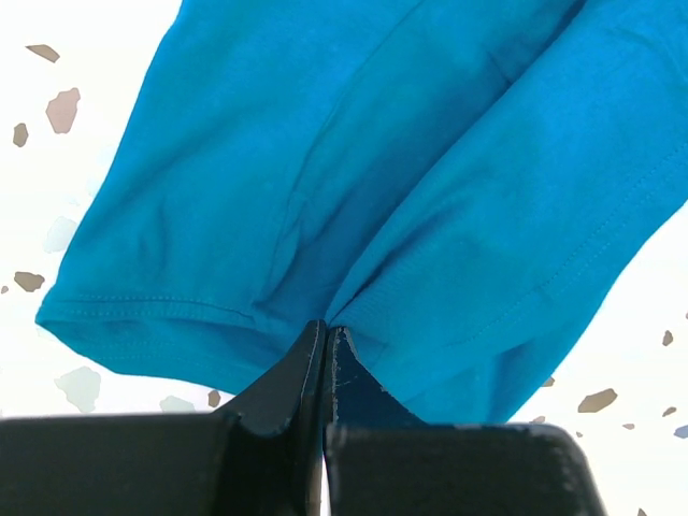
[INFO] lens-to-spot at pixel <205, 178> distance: 0.174 metres.
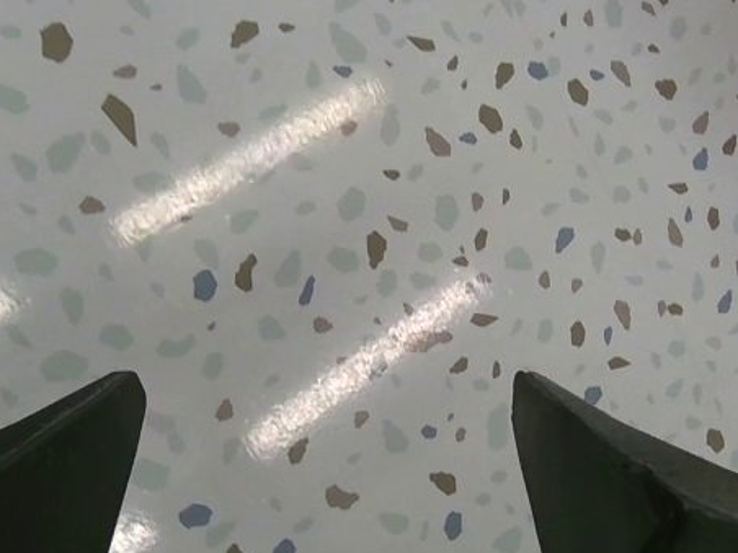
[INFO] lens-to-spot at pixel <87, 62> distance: 0.303 metres.
